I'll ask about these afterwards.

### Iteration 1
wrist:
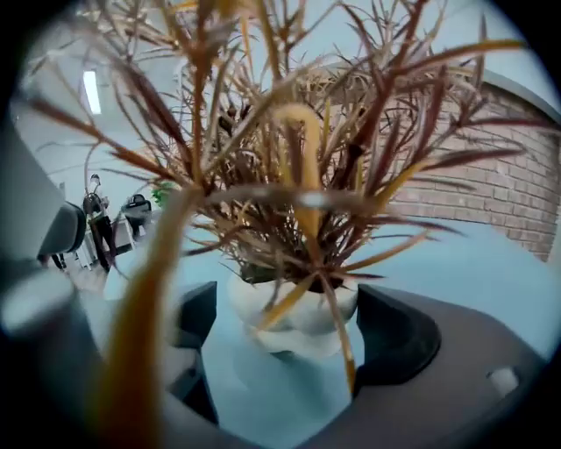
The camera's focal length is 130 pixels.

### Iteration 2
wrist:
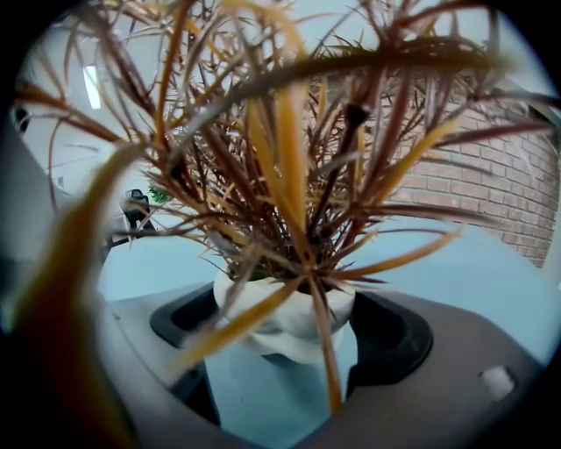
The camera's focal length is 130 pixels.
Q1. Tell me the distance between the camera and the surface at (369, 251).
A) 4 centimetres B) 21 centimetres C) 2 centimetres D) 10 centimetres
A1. B)

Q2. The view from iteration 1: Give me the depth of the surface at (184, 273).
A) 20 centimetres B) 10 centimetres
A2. A)

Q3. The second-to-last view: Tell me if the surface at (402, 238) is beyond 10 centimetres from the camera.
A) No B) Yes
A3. B)

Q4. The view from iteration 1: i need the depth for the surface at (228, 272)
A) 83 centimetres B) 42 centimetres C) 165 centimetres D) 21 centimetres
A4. D)

